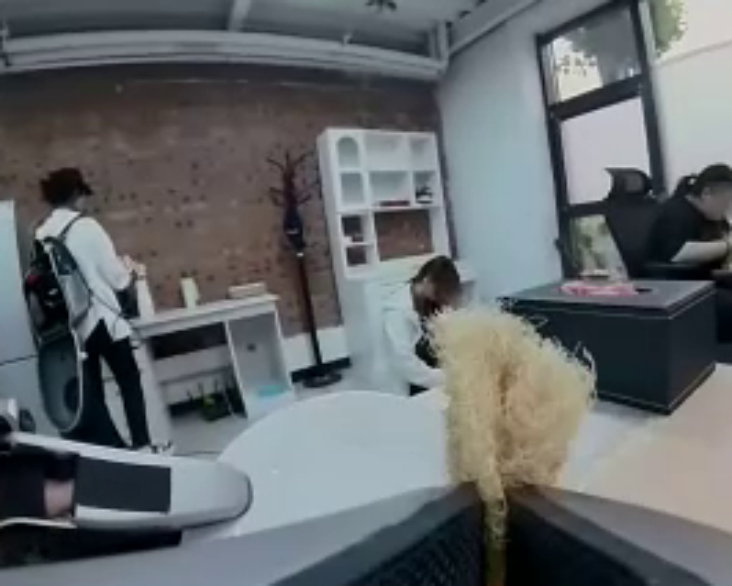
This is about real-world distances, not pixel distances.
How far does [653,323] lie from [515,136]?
3261mm

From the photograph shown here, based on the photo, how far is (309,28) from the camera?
321.4 centimetres

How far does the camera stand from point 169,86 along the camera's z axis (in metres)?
2.934

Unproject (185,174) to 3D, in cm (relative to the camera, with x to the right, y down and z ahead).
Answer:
(-132.3, -82.7, 301.8)

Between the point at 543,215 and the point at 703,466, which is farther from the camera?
the point at 543,215

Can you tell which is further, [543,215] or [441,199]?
[441,199]

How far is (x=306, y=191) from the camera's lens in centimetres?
336.2

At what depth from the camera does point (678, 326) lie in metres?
0.268

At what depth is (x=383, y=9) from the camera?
2485 millimetres

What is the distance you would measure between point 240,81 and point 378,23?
124.0 cm

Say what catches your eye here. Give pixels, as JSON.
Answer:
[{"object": "scrubber", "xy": [507, 394]}]

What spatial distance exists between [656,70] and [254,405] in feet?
11.574

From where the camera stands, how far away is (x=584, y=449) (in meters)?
0.268

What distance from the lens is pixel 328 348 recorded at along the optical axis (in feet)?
11.316

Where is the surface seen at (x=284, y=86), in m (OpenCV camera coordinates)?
(-0.716, -1.637, 3.271)

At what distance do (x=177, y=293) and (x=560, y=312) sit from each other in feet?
10.048

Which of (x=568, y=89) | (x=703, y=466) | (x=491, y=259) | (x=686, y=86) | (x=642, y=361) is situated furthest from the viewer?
(x=491, y=259)

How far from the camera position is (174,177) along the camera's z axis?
2988 millimetres
